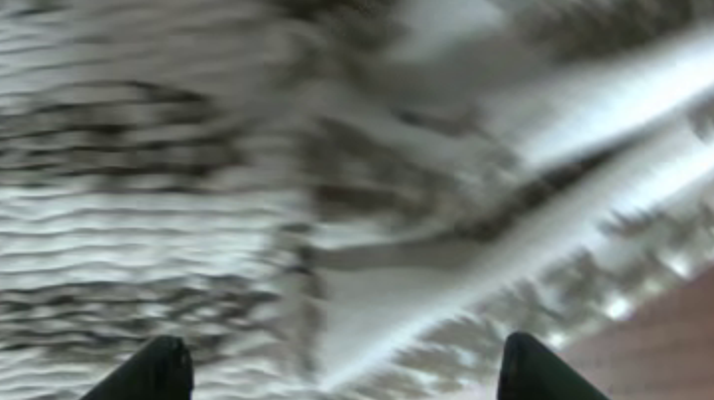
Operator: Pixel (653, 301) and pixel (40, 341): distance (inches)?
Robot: 5.6 in
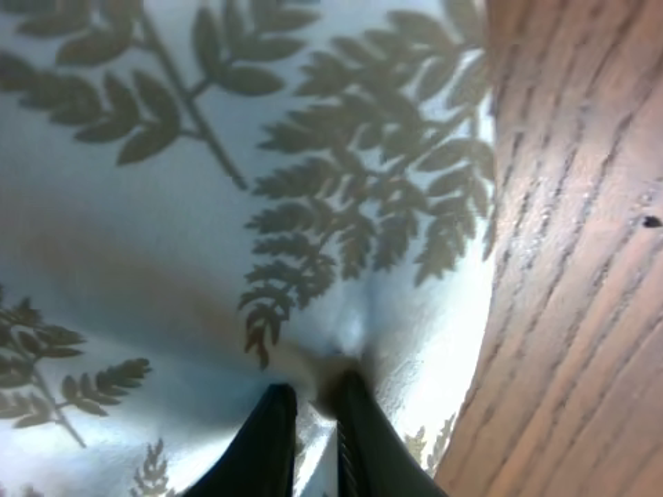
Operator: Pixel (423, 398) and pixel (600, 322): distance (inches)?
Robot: 1.4 in
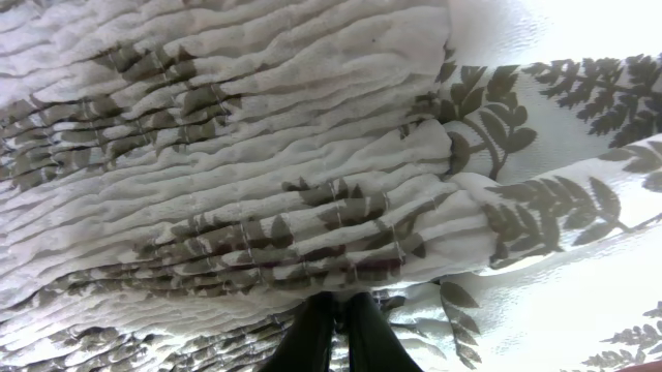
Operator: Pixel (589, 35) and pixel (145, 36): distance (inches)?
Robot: 3.7 in
